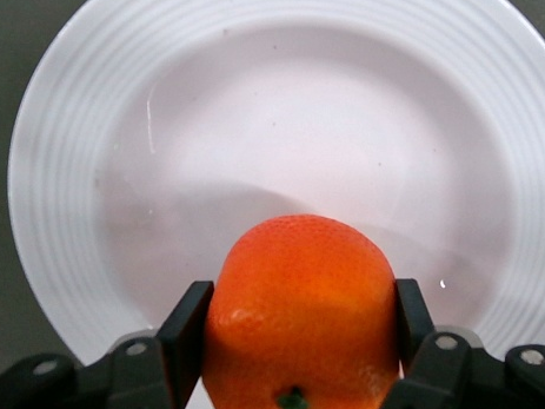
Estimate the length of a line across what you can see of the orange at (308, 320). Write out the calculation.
Real size ≈ 5.6 cm
Opposite edges: (206, 320), (394, 320)
Size in pixels = 394 − 206 = 188 px
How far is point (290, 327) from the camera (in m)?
0.12
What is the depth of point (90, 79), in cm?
16.3
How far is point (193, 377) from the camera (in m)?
0.14
